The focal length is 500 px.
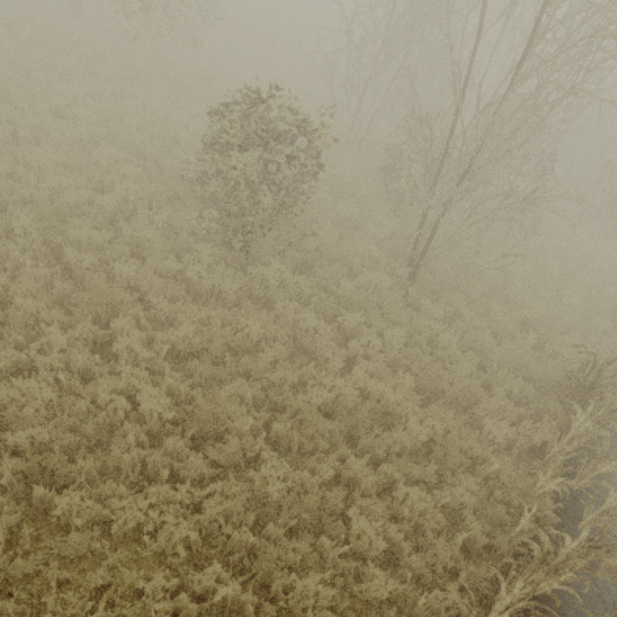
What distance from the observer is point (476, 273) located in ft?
44.9

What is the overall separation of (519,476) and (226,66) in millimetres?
19556

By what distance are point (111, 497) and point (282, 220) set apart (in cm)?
833

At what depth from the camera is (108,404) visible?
7083mm

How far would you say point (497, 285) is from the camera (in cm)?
1355

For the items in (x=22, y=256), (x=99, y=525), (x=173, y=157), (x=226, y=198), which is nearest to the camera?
(x=99, y=525)

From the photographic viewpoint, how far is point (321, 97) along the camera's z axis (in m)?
22.2

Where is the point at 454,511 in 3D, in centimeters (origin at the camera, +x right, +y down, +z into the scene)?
(228, 317, 750)

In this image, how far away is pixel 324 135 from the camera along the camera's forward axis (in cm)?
1093

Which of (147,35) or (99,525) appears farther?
(147,35)

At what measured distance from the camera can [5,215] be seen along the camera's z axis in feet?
32.2

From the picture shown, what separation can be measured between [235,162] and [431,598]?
8.06 meters

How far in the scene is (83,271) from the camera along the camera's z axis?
8999mm

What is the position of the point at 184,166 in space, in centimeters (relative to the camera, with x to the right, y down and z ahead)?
(-290, -320, 1207)

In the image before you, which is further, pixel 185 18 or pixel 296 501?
pixel 185 18

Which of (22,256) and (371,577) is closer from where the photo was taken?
(371,577)

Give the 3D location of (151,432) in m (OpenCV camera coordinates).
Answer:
(-2.25, 1.79, 6.92)

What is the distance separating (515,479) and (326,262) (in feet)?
20.3

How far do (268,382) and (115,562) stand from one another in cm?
362

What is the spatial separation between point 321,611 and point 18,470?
3.86m

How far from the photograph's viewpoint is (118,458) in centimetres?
624

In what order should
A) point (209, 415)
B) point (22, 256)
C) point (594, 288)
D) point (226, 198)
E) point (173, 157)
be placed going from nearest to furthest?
point (209, 415), point (22, 256), point (226, 198), point (173, 157), point (594, 288)

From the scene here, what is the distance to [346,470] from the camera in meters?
7.05
